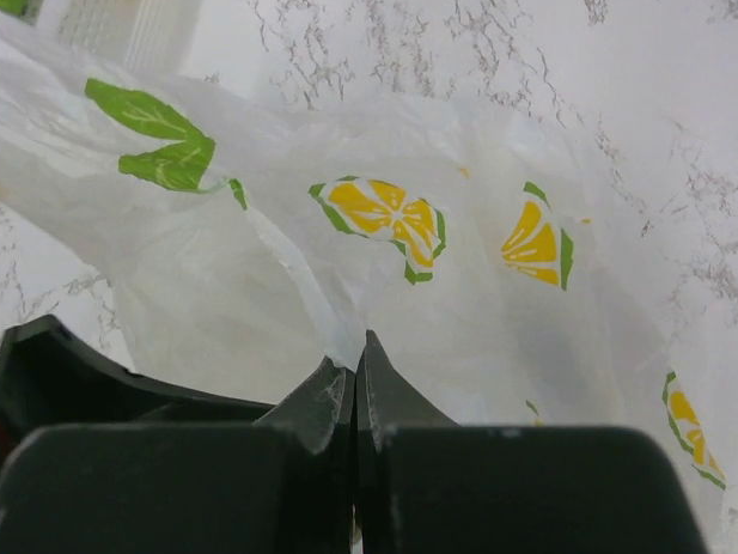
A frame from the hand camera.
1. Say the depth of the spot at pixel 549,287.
341 millimeters
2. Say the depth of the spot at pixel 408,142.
360 millimeters
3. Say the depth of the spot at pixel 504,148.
359 millimeters
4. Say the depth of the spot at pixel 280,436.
36 millimeters
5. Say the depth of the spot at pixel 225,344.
319 millimeters
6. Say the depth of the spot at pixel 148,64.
392 millimeters
